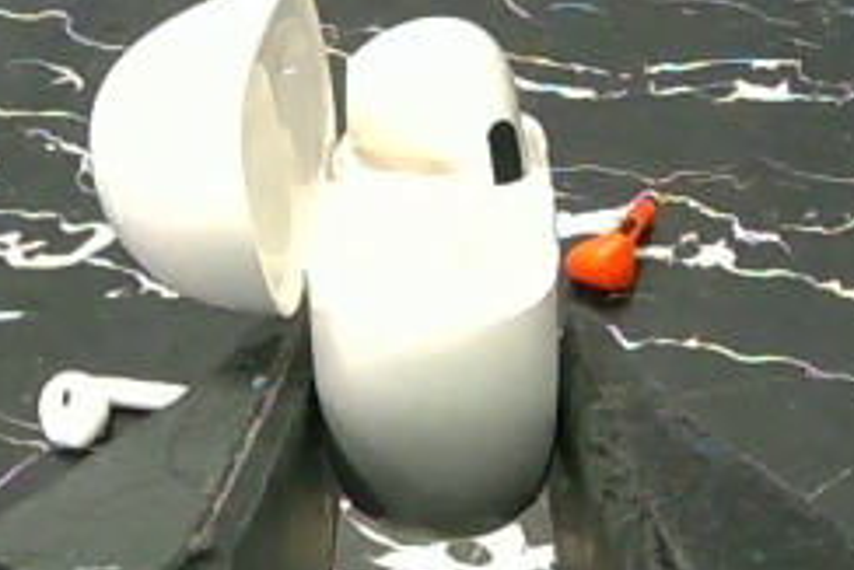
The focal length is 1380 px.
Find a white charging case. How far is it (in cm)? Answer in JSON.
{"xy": [232, 190], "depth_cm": 10.7}
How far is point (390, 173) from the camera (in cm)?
12.4
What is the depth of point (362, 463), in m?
0.11
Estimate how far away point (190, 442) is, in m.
0.10
